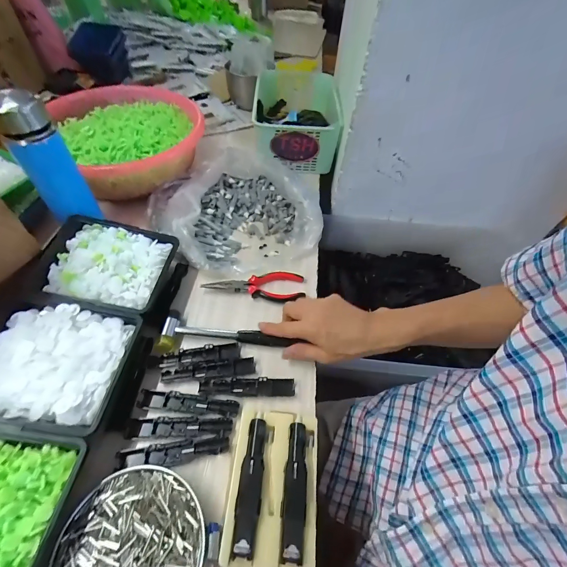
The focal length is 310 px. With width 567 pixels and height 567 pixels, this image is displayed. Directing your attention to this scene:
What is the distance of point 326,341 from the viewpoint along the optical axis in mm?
378

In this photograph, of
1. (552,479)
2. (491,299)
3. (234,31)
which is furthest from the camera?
(234,31)

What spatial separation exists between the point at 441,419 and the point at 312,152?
54.6 centimetres

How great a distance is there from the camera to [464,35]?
16.93 inches

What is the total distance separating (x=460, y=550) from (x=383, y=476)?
119mm

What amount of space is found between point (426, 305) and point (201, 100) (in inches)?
31.63

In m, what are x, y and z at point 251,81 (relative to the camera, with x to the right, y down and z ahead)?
(-0.081, -0.518, 0.786)

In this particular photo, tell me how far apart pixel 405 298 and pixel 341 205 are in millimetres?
259

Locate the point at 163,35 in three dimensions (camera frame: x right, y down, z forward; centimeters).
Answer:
(-46.1, -94.8, 117.6)

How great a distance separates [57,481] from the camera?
0.292 meters

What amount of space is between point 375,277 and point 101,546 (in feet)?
2.082

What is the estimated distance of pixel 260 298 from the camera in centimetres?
48.0

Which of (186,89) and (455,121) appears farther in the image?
(186,89)

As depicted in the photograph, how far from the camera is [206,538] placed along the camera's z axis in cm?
29.4

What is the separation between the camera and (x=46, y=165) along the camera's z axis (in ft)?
1.402

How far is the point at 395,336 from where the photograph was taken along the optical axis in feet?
1.217

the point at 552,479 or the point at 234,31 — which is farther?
the point at 234,31

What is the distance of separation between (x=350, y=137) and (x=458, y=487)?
55.7cm

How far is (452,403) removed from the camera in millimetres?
410

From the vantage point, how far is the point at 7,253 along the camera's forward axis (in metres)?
0.374

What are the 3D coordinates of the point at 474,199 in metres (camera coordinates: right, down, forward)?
(0.427, -0.187, 0.686)

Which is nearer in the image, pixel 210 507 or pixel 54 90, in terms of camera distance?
pixel 210 507

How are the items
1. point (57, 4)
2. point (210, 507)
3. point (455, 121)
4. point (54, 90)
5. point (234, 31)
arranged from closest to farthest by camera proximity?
point (210, 507)
point (455, 121)
point (54, 90)
point (234, 31)
point (57, 4)
